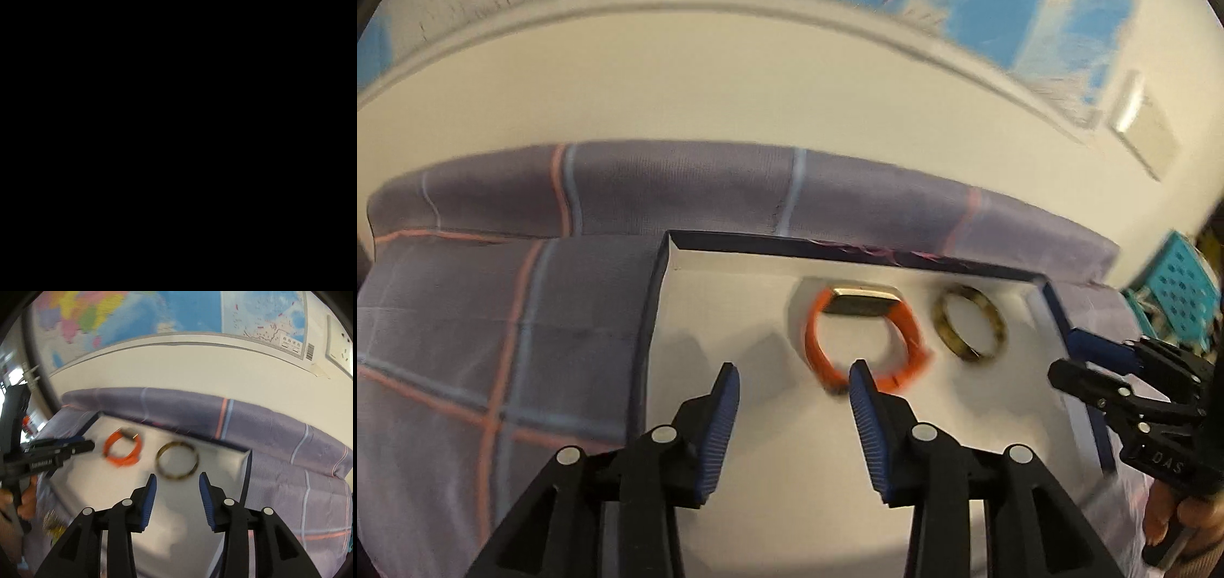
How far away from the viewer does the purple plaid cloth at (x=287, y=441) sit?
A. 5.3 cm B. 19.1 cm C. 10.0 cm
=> B
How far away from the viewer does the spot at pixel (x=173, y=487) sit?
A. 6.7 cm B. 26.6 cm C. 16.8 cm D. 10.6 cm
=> C
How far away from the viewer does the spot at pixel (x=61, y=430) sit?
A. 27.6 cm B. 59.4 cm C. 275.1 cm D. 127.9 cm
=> A
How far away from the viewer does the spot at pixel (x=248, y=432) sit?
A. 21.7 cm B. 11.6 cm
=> A
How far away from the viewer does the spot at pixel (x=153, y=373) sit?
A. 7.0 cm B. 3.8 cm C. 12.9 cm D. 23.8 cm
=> D
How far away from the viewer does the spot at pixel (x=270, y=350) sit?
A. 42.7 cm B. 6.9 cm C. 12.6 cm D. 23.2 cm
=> C
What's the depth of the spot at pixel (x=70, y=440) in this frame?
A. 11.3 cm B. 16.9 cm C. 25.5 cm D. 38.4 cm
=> B
